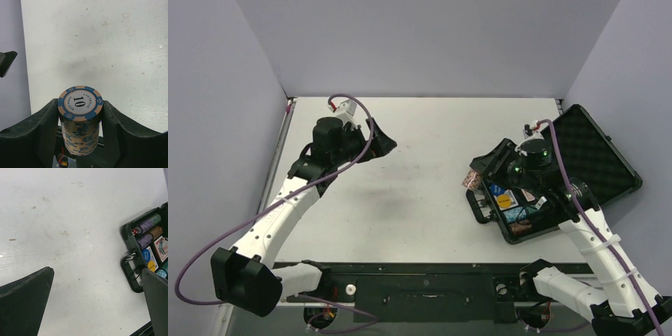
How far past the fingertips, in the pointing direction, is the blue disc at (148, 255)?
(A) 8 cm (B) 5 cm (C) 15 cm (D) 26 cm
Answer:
(D)
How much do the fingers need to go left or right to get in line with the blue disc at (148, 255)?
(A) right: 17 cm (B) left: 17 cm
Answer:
(A)
